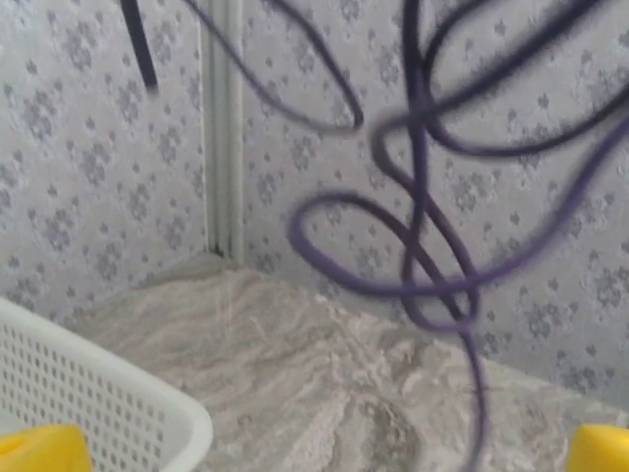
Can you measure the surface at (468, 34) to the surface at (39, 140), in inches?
18 inches
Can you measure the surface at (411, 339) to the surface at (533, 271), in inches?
6 inches
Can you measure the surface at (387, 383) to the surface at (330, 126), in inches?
13 inches
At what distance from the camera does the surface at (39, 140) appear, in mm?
552 millimetres
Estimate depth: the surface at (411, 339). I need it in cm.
61 centimetres
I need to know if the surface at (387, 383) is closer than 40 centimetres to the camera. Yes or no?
no
